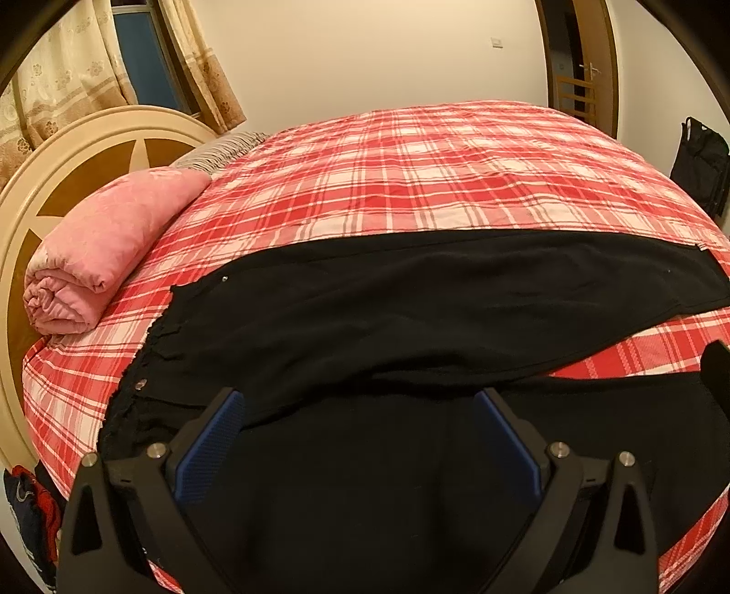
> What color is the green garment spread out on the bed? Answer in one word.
Black
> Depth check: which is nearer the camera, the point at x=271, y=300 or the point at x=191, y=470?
the point at x=191, y=470
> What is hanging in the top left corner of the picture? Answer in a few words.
Patterned beige curtains
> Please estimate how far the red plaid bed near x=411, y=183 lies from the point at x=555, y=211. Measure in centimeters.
23.5 centimeters
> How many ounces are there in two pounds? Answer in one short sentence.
There are 32 ounces in two pounds.
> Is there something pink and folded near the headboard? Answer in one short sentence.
Yes, a folded pink item lies near the headboard.
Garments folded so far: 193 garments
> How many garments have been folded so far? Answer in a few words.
193 garments
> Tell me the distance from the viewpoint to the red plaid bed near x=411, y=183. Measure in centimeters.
42.3 centimeters
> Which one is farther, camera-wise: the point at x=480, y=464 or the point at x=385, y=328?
the point at x=385, y=328
